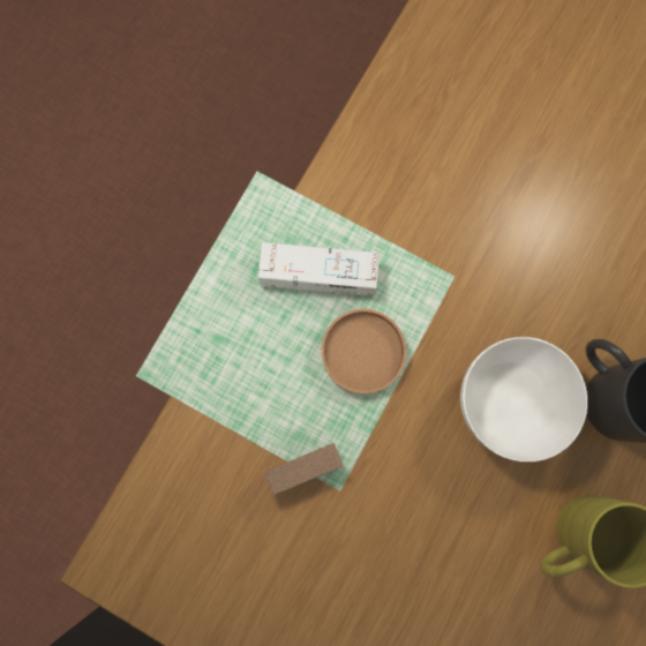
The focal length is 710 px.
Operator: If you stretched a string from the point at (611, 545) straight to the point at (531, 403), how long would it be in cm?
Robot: 16.8 centimetres
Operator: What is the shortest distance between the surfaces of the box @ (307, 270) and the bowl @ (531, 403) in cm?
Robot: 12.4 centimetres
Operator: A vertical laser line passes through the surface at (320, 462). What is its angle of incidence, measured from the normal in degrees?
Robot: 0°
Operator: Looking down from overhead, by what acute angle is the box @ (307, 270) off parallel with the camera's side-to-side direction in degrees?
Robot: 5°
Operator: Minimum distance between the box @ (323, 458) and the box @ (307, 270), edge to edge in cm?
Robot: 16.3 centimetres
